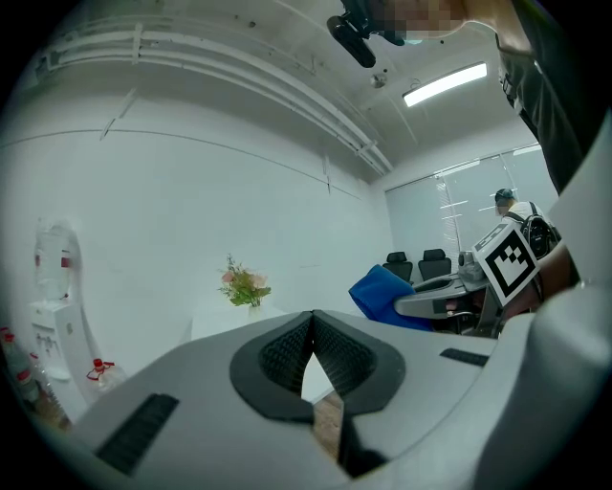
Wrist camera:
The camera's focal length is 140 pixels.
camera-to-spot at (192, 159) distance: 938 mm.
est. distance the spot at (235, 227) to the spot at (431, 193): 2730 mm.
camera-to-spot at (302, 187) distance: 1614 mm.
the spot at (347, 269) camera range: 1856 mm.
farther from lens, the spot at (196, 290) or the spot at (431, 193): The spot at (431, 193).
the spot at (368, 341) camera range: 63 mm.
